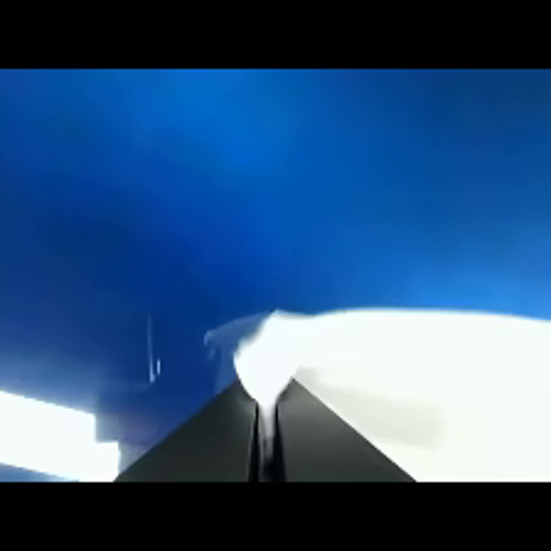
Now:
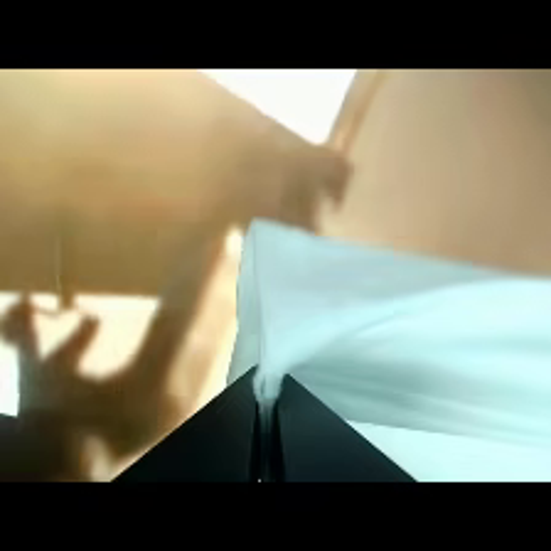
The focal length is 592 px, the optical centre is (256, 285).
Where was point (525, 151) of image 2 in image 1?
out of view
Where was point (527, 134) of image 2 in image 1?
out of view
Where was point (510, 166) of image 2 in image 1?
out of view
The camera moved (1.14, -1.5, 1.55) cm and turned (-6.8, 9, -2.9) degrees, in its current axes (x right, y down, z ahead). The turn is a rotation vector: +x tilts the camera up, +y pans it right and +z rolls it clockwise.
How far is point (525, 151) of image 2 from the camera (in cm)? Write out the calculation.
Same point in image 1: out of view, so can't triangulate
Estimated depth ≈ 26.5 cm
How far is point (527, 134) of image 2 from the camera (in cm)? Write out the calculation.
Same point in image 1: out of view, so can't triangulate
Estimated depth ≈ 26.5 cm
